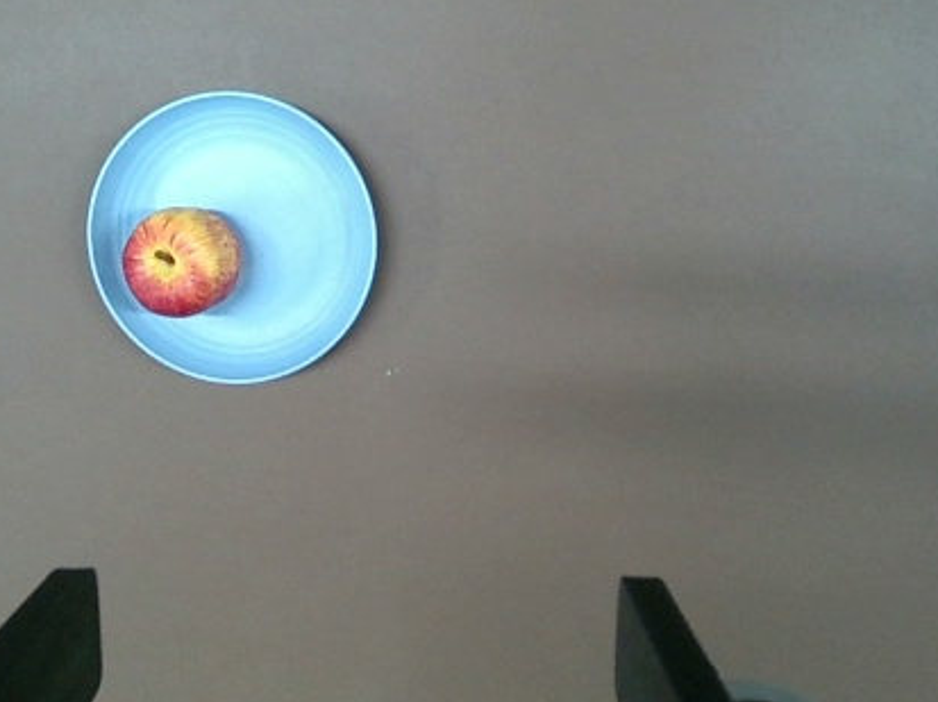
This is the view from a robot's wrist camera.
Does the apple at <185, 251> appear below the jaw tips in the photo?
No.
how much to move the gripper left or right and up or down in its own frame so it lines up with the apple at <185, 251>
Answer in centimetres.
You'd move 13.8 centimetres left and 5.4 centimetres up.
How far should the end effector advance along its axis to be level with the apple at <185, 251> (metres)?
About 0.404 metres.
